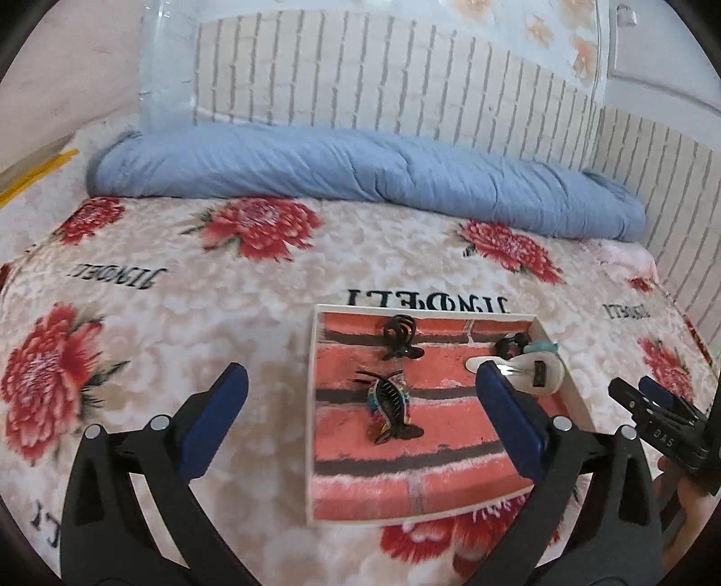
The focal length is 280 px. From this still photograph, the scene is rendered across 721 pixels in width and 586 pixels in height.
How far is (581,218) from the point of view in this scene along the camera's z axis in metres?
0.661

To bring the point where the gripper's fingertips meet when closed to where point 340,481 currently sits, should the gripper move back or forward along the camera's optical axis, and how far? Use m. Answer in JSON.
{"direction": "forward", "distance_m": 0.069}

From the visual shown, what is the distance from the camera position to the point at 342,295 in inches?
15.80

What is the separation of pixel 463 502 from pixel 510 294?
0.373 meters

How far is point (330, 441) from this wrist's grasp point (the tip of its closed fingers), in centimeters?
15.0

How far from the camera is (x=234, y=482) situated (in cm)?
17.9

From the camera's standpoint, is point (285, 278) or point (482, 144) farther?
point (482, 144)

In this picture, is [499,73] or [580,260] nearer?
[580,260]

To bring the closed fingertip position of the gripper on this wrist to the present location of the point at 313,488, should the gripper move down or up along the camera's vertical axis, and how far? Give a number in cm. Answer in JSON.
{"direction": "down", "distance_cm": 13.8}

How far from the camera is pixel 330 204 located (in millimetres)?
652

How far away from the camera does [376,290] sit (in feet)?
1.370

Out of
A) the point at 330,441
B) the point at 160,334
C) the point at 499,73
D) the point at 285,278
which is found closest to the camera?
the point at 330,441

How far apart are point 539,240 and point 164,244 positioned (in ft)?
3.106

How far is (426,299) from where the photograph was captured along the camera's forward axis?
41.6 cm

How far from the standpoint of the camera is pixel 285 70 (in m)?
0.767

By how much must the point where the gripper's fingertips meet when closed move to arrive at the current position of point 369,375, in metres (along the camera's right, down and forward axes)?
(0.010, 0.060, 0.159)

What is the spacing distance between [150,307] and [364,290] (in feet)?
1.067

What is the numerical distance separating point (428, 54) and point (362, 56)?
24.7 cm

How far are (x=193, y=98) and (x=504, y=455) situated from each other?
4.452 feet

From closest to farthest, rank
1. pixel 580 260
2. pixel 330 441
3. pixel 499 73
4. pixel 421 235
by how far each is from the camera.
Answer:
1. pixel 330 441
2. pixel 421 235
3. pixel 580 260
4. pixel 499 73

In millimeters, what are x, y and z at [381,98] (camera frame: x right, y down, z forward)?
(80, -701, 861)

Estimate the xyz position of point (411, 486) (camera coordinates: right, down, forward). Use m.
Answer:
(0.046, 0.180, 0.201)

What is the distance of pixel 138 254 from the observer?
406 mm

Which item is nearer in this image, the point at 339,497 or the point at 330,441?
the point at 339,497

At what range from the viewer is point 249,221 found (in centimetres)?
53.2

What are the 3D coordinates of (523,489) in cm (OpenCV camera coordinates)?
(15.8, 19.6, 18.0)

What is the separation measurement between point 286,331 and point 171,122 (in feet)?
3.629
